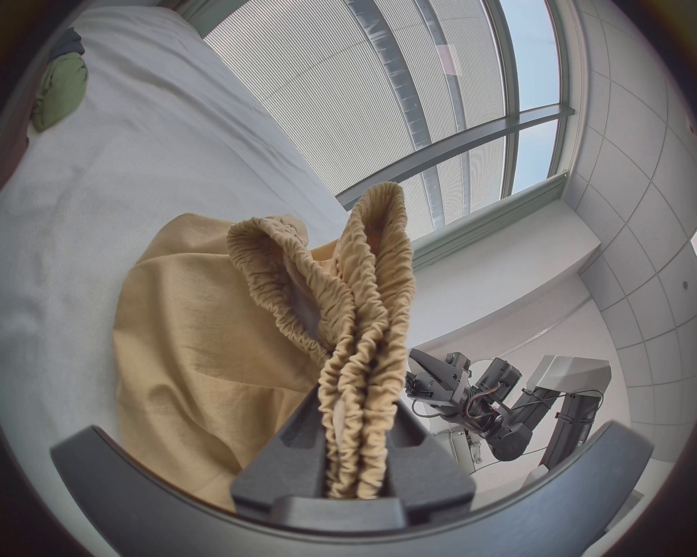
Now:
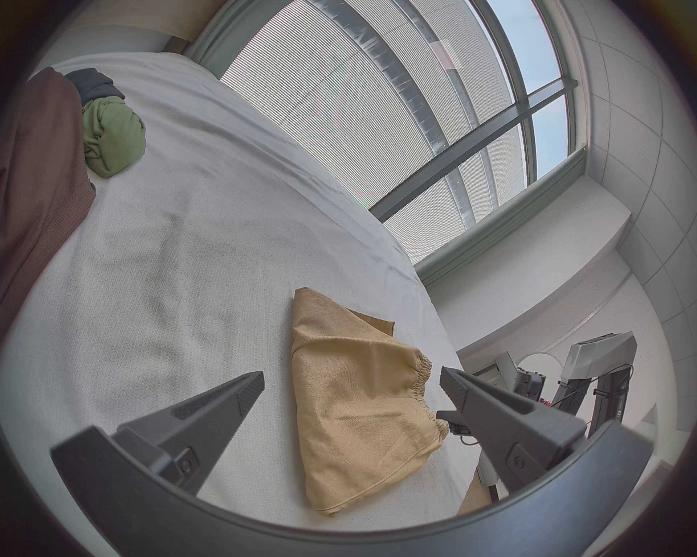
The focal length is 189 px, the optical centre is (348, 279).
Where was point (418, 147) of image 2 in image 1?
[402, 143]
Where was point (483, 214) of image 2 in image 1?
[453, 218]
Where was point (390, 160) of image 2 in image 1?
[366, 147]
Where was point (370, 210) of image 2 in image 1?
[337, 196]
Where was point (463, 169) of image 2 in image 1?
[441, 170]
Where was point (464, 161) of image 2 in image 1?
[443, 162]
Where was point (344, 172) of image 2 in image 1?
[316, 151]
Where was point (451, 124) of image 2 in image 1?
[439, 127]
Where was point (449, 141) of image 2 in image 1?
[432, 141]
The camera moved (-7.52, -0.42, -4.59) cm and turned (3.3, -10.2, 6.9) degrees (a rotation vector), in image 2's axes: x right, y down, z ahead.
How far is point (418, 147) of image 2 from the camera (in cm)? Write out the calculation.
Same point in image 1: (402, 143)
Lens distortion: too large to triangulate
Depth by eye ~ 111.1 cm
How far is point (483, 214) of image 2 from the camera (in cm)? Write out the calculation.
Same point in image 1: (453, 218)
Lens distortion: too large to triangulate
Depth by eye ~ 153.7 cm
